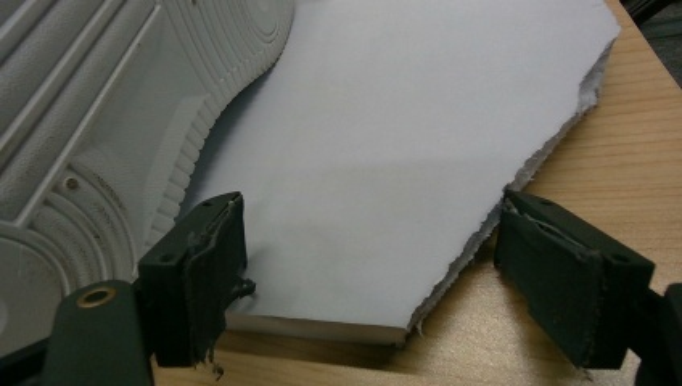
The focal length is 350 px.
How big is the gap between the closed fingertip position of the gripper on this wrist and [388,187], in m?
0.01

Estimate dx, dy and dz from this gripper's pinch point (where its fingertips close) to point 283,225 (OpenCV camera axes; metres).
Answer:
(-0.028, 0.005, 0.004)

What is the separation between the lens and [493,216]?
100mm

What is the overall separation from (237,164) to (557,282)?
0.12 meters

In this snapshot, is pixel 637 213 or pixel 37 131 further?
pixel 637 213

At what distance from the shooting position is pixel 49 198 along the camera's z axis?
0.09m

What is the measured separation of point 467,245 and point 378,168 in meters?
0.04

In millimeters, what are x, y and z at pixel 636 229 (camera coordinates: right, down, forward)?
(87, 11, 101)

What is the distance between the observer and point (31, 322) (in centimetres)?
8.3

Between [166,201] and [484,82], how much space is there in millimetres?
119

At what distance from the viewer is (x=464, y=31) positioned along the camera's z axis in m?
0.15

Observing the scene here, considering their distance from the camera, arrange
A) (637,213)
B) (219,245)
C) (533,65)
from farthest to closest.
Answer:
1. (533,65)
2. (637,213)
3. (219,245)

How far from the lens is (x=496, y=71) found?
0.13 meters

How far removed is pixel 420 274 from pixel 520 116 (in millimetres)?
62

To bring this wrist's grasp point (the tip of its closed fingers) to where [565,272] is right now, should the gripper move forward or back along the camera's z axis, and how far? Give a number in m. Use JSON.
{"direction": "back", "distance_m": 0.047}

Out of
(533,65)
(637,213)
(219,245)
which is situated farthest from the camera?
(533,65)

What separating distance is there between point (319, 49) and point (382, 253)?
0.386 ft

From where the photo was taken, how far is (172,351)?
6.7cm

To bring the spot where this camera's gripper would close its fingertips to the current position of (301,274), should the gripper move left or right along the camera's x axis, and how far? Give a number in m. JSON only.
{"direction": "left", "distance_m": 0.021}

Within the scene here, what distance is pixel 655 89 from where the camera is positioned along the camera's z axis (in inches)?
5.02

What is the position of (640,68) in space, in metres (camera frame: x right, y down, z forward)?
(0.118, -0.049, 0.136)

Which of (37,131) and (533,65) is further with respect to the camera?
(533,65)

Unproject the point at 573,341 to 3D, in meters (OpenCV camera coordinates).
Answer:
(0.043, 0.028, 0.064)

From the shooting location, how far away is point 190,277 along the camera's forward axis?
6.6 centimetres

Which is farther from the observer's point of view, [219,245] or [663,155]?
[663,155]

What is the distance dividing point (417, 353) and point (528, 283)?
0.132ft

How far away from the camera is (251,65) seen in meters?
0.16
